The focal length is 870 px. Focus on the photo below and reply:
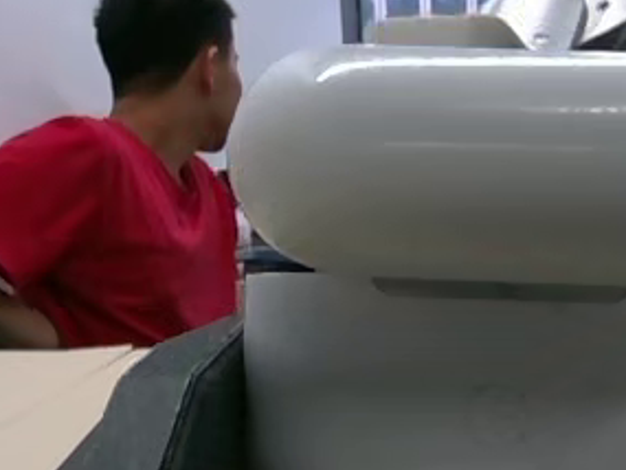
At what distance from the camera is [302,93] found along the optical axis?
3.05 inches

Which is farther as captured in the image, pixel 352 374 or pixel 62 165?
pixel 62 165

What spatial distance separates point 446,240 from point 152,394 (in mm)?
30

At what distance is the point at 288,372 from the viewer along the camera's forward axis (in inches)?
3.43

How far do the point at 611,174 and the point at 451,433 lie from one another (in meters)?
0.030

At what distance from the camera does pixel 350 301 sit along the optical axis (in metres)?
0.085

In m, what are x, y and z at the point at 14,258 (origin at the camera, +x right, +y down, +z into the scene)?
(-0.343, 0.028, 1.026)

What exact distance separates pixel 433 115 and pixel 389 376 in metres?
0.026

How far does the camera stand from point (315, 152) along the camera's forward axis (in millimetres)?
76

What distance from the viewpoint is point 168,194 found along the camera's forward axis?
1.132 m

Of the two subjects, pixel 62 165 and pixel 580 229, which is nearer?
pixel 580 229

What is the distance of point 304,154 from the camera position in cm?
7.6

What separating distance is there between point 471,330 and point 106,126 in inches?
41.22

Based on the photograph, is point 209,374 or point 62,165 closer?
point 209,374

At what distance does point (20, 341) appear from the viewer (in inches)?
41.71

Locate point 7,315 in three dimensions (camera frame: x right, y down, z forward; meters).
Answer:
(-0.360, 0.097, 1.049)

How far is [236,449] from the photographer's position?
8.8cm

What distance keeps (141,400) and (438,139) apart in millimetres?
36

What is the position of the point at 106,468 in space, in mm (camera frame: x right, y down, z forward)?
(-16, 19, 70)

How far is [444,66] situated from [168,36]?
1.109m

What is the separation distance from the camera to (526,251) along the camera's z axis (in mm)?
75
